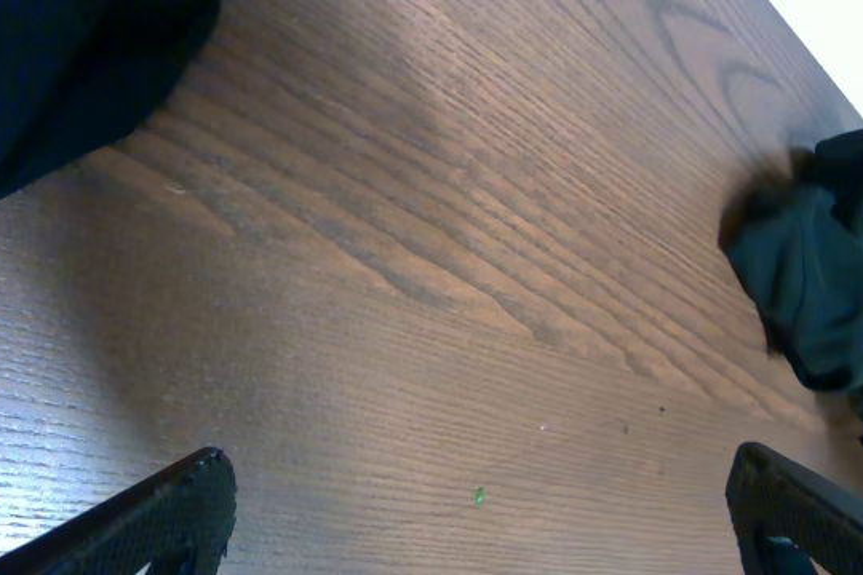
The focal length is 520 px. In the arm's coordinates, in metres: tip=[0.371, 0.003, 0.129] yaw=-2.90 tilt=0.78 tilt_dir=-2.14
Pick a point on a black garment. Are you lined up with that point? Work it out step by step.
Black garment: at (53, 64)
Spot straight below the gripper: (265, 383)
Offset right in the image: about -0.068 m
Offset up in the image: about 0.089 m
Image right, in the arm's axes = (cos(yaw), sin(yaw)) = (cos(-2.90), sin(-2.90)) = (-0.971, -0.239)
Image up, in the arm's axes = (-sin(yaw), cos(yaw)) = (0.239, -0.971)
Move = offset right * image right + offset up * image up = -0.068 * (-0.971, -0.239) + 0.089 * (0.239, -0.971) = (0.087, -0.070) m
Goal = tip + move = (0.371, 0.003) + (0.087, -0.070) = (0.458, -0.067) m
Length of the move = sqrt(0.087^2 + (-0.070)^2) = 0.112 m
Lined up (within 0.02 m)? 0.112 >= 0.02, so no
